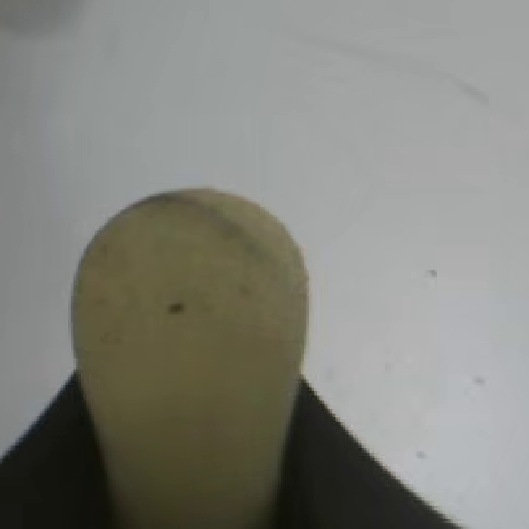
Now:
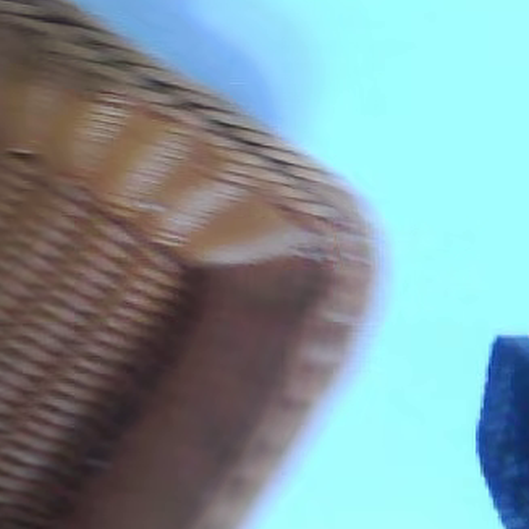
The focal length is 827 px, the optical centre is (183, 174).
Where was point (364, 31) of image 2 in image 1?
out of view
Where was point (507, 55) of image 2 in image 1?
out of view
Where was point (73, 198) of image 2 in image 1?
out of view
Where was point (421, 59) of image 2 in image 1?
out of view
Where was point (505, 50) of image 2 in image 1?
out of view
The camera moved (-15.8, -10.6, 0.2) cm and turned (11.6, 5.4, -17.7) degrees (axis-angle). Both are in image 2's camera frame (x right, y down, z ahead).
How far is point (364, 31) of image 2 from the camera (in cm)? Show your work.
Same point in image 1: out of view, so can't triangulate
Depth ≈ 31.3 cm
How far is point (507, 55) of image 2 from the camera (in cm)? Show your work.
Same point in image 1: out of view, so can't triangulate
Depth ≈ 31.9 cm
